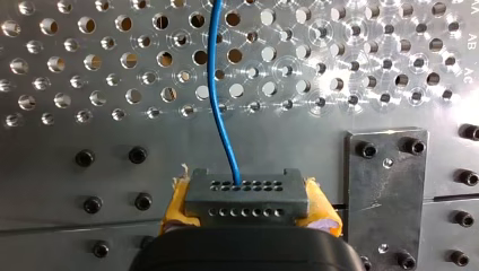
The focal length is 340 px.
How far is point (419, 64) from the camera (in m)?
0.206
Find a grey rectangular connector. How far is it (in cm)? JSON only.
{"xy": [249, 195], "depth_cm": 11.4}
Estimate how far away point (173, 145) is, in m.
0.207
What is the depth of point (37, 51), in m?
0.188
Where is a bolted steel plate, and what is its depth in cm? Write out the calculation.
Position in the image: (388, 186)
Opposite edges: (344, 198), (422, 199)
Size in pixels = √((422 − 344)² + (199 − 198)²) = 78 px
Physical size ≈ 5.1 cm
Depth = focal length × physical size / size in pixels = 340 × 5.1 / 78 = 22.2 cm
